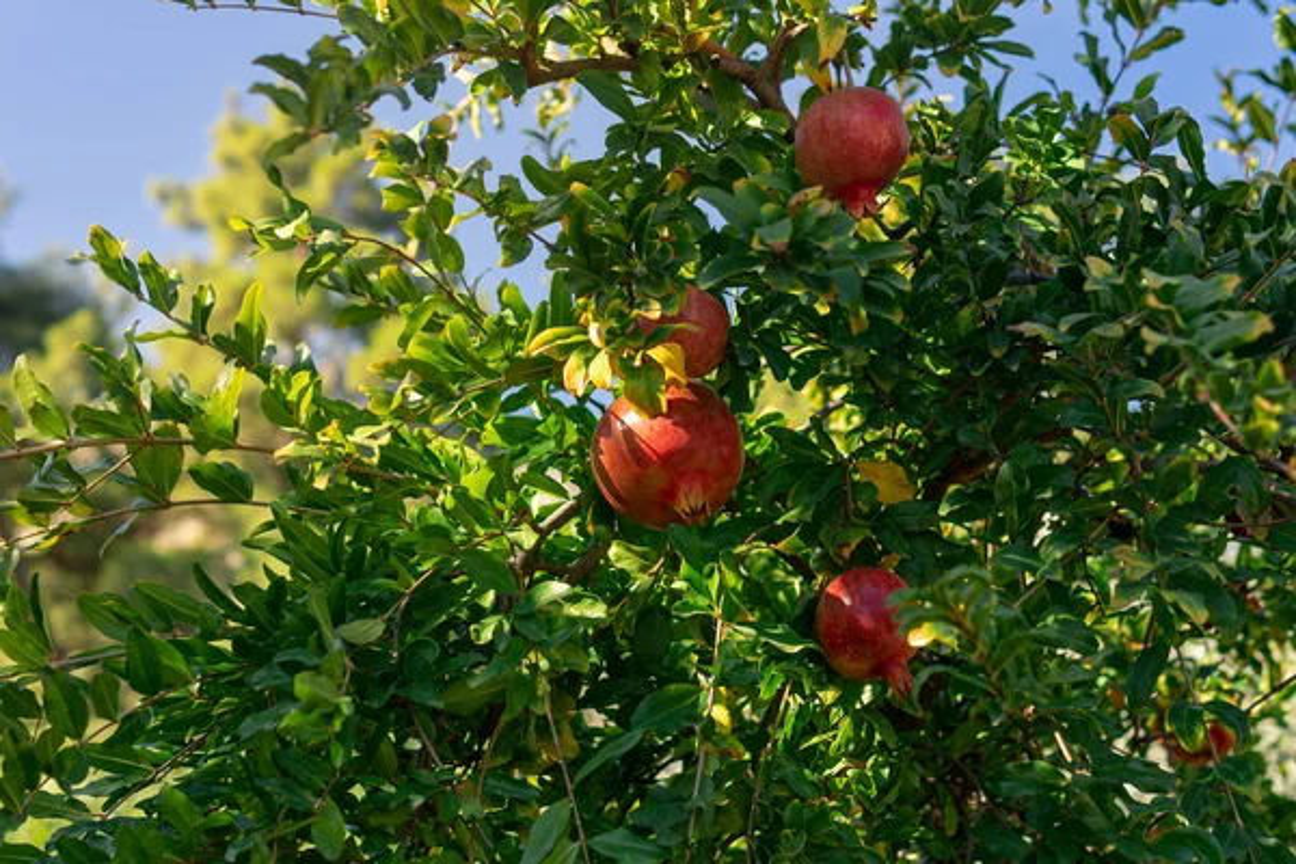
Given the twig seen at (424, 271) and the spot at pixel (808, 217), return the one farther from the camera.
the twig seen at (424, 271)

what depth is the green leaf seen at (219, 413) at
116.2 cm

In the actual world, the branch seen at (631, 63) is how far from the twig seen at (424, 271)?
17.8 cm

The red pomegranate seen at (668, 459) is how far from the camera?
107.0 cm

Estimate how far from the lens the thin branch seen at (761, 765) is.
113.1 cm

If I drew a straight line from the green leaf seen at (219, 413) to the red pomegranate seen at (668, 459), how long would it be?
28.6 cm

